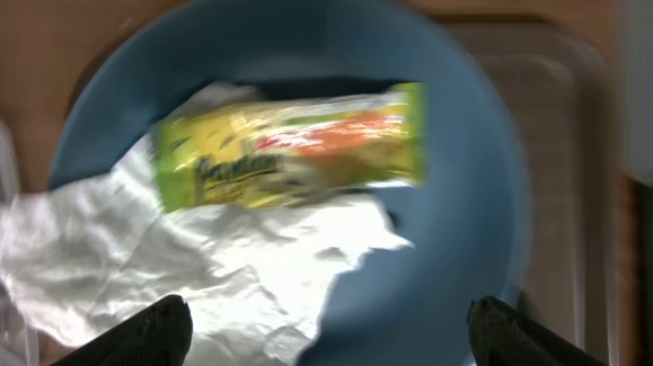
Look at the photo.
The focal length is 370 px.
What's the left/right, up/down, in/out move that gets the jaws onto the light blue bowl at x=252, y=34?
1.4 inches left / 2.4 inches up / 4.3 inches forward.
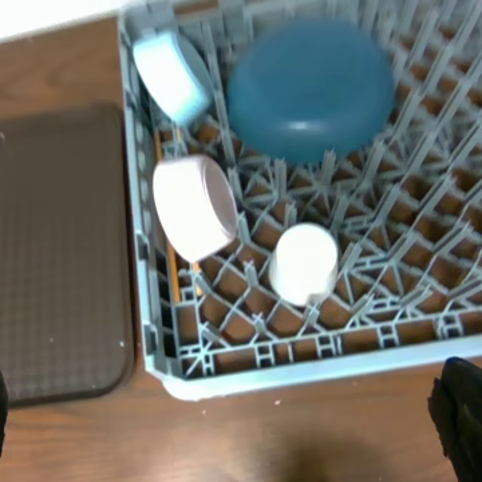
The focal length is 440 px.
What's the left/right, up/down, in/out move that gets the jaws onto the light blue bowl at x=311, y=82?
4.1 inches right / 1.2 inches up / 16.8 inches forward.
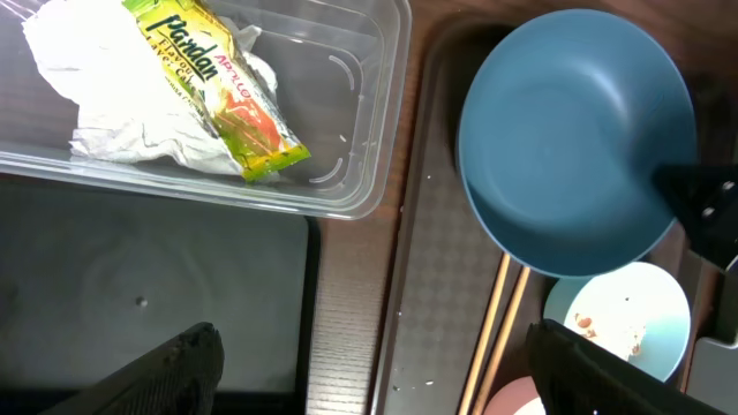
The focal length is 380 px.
What's the left/right, up/down, in/out move that gets the jaws onto the dark blue plate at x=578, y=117?
7.2 inches right / 0.0 inches up / 10.3 inches forward.
